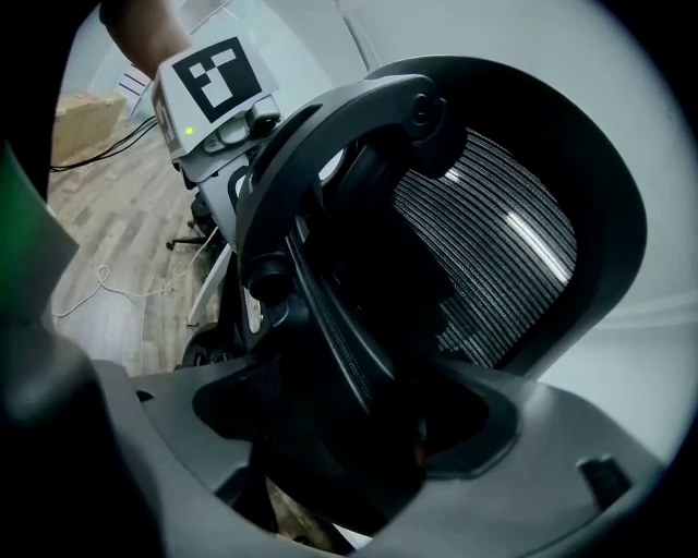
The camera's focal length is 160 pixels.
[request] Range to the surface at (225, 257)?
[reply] 67.5 cm.
